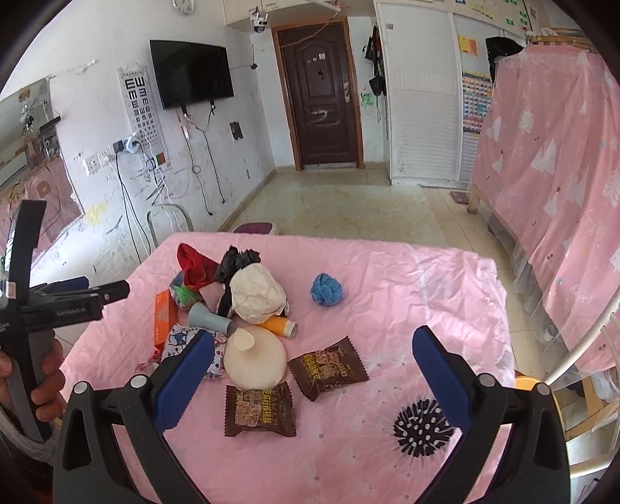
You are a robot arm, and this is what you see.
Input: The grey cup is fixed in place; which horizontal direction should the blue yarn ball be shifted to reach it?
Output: left
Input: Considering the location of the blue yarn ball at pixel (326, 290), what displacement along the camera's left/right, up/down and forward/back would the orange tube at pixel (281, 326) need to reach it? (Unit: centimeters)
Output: 4.6 to the right / 3.5 up / 1.3 forward
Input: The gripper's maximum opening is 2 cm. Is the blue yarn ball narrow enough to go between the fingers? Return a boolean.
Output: false
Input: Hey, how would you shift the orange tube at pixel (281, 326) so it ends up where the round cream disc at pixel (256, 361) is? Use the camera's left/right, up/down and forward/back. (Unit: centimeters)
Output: 2.2 to the left / 2.9 down / 2.4 back
